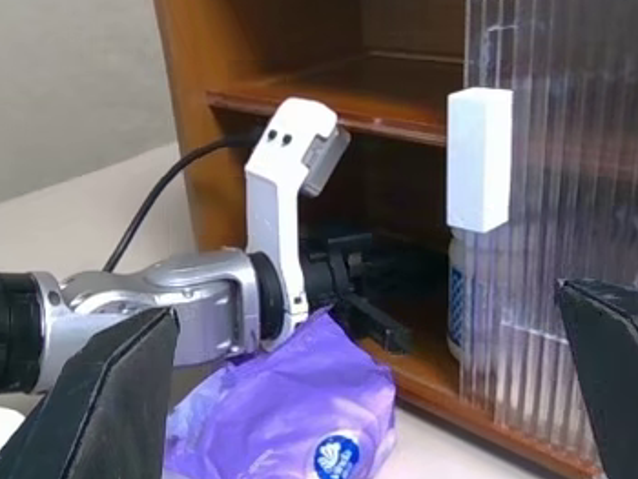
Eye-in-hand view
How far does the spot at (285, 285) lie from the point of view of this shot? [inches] 14.6
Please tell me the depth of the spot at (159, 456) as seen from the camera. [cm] 9.6
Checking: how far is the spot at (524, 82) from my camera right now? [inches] 11.5
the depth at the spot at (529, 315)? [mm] 345
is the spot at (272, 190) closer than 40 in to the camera yes
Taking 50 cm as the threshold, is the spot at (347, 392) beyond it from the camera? no
